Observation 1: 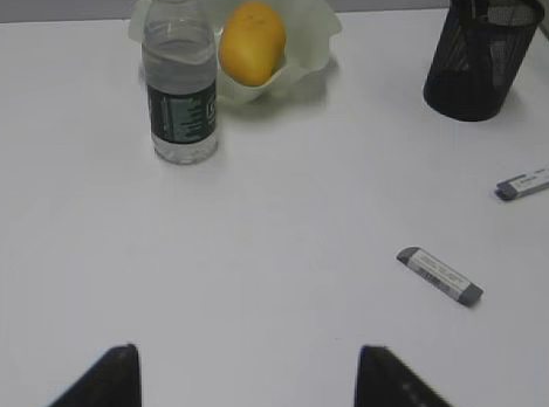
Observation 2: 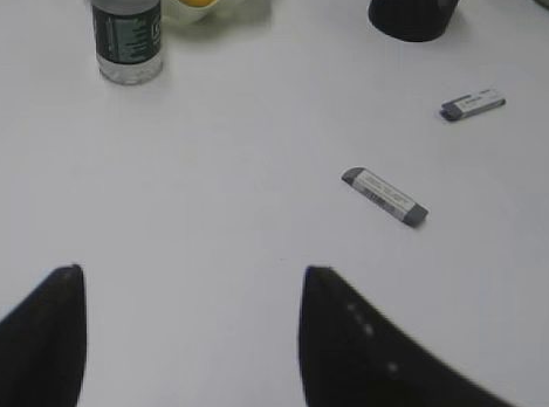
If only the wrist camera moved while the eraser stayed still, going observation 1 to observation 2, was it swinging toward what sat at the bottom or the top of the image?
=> The bottom.
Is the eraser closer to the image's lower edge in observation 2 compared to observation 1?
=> No.
